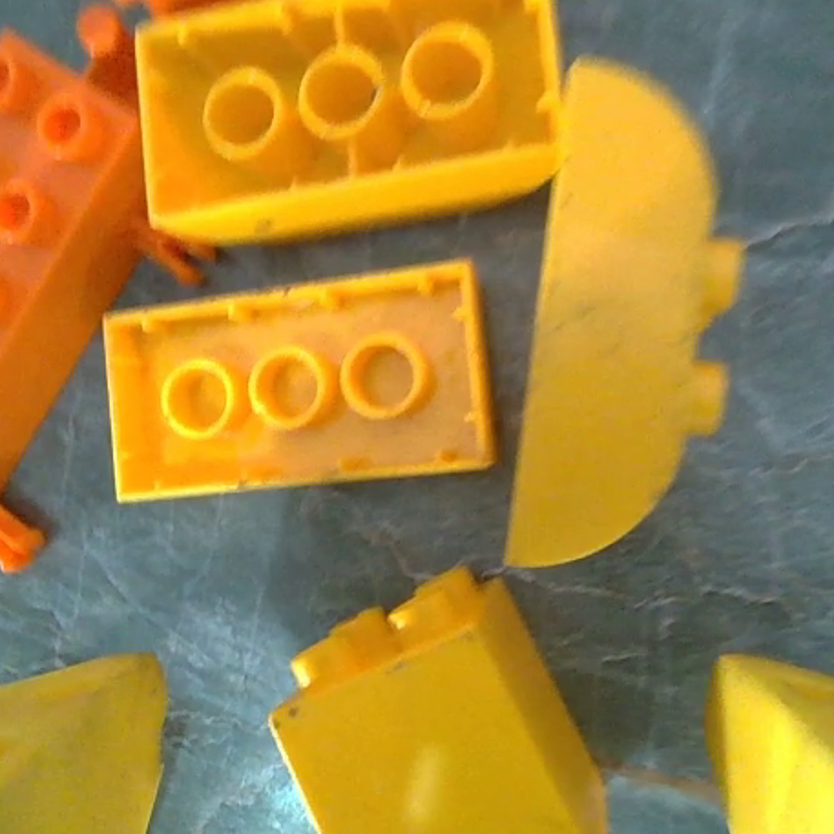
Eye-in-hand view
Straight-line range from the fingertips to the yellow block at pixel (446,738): 0.006 meters.
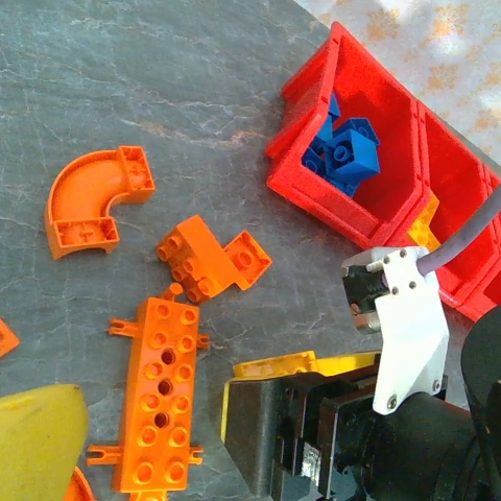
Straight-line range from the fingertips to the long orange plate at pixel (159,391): 0.141 meters.
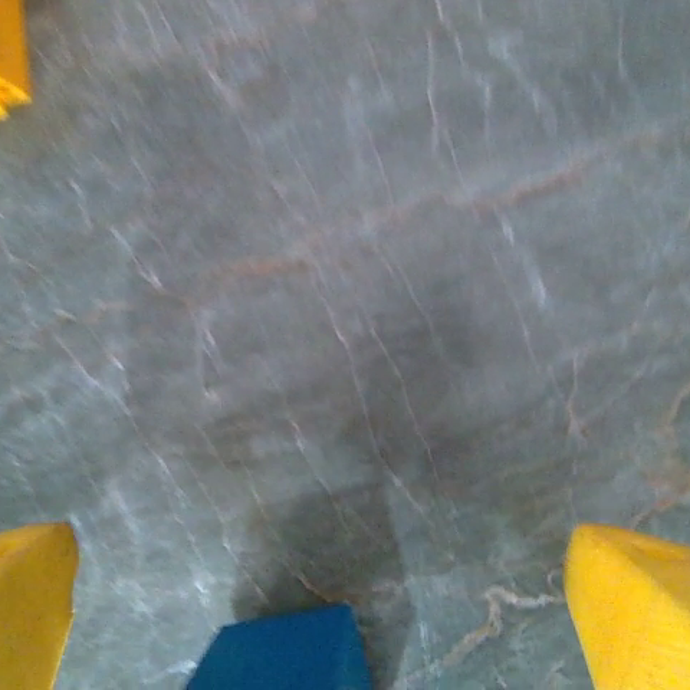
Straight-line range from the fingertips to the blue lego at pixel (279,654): 0.034 meters.
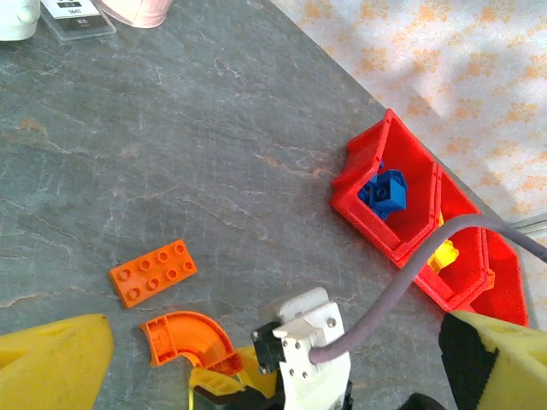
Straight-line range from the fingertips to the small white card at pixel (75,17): 0.350 meters.
